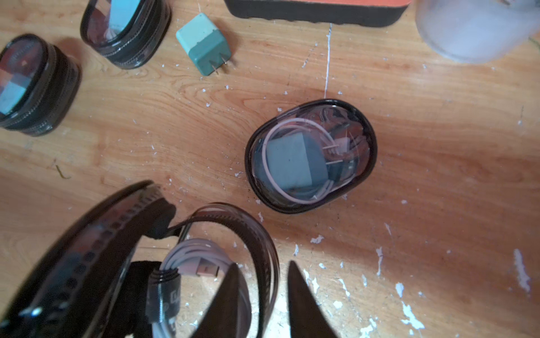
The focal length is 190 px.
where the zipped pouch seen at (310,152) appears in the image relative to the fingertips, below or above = Above
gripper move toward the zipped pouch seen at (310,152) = Right by 3.6 cm, up by 2.8 cm, forward by 7.7 cm
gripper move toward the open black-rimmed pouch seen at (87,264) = Left by 5.6 cm, up by 3.6 cm, back by 2.3 cm
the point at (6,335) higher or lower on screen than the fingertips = Lower
